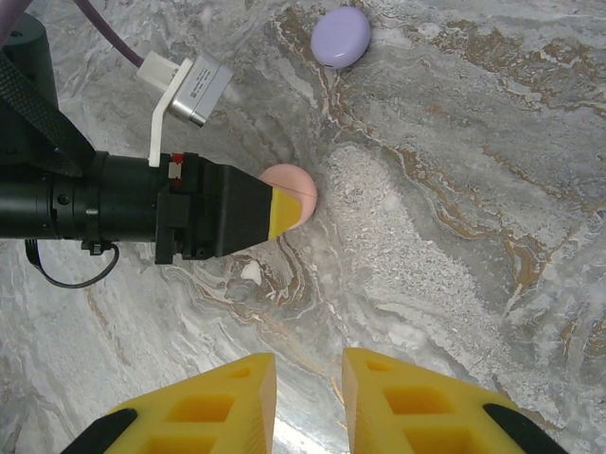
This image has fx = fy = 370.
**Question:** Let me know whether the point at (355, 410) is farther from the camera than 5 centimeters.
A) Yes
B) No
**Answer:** A

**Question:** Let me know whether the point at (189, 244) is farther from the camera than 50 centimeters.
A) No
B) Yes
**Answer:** A

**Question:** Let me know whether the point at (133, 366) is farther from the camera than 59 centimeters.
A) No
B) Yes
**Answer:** A

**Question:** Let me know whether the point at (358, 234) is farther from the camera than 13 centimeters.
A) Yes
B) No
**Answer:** A

